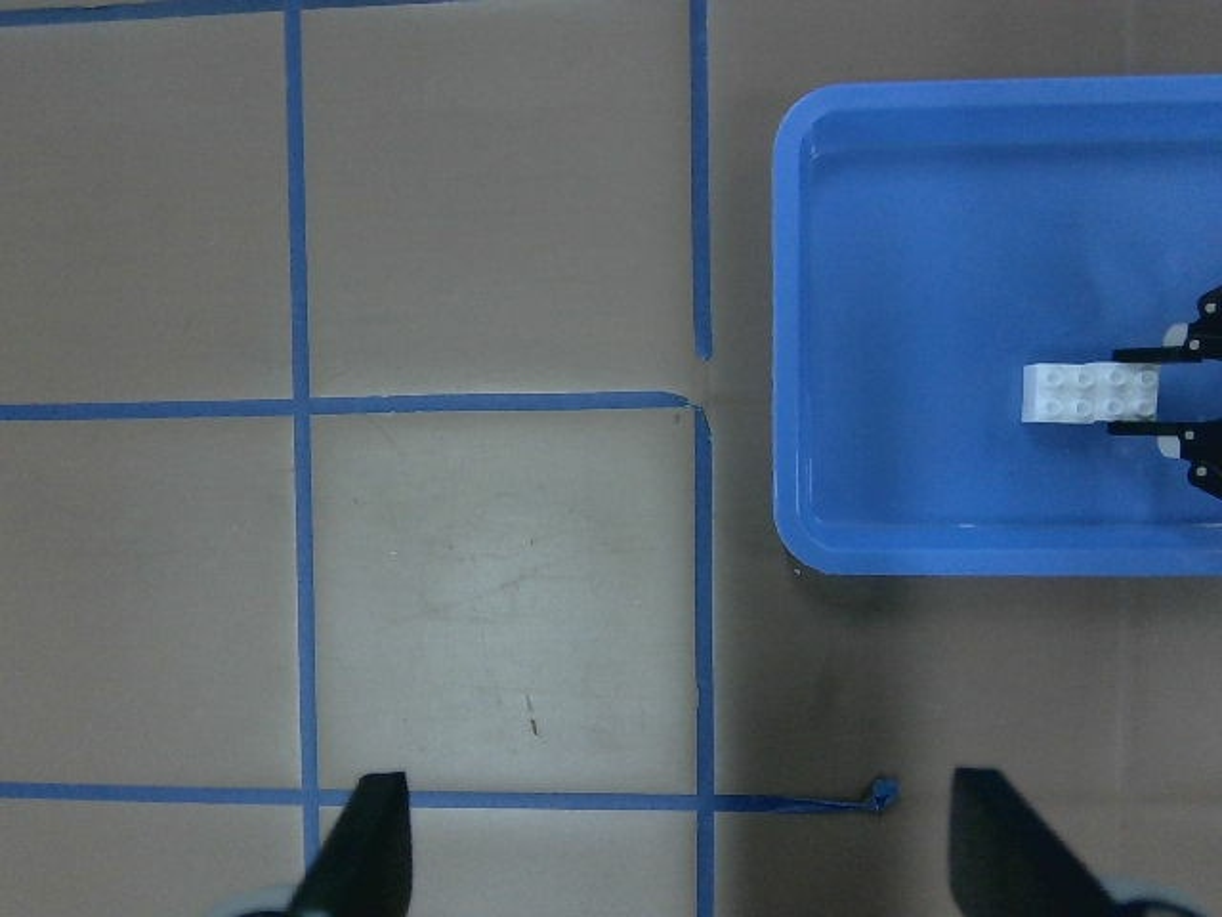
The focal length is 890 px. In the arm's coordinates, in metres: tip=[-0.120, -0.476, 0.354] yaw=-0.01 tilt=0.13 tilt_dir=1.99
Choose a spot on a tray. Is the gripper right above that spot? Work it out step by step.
Tray: at (974, 230)
Where the gripper would land: (677, 564)
Error right in the image ≈ 0.173 m
Error up in the image ≈ 0.189 m
Image right, in the arm's axes = (cos(yaw), sin(yaw)) = (cos(-0.01), sin(-0.01)) = (1.000, -0.010)
Image up, in the arm's axes = (-sin(yaw), cos(yaw)) = (0.010, 1.000)
Move = error right * image right + error up * image up = 0.173 * (1.000, -0.010) + 0.189 * (0.010, 1.000) = (0.175, 0.187) m
Goal = tip + move = (-0.120, -0.476) + (0.175, 0.187) = (0.055, -0.289) m
Distance to move = sqrt(0.175^2 + 0.187^2) = 0.256 m
Lined up (within 0.02 m)? 0.256 >= 0.02, so no
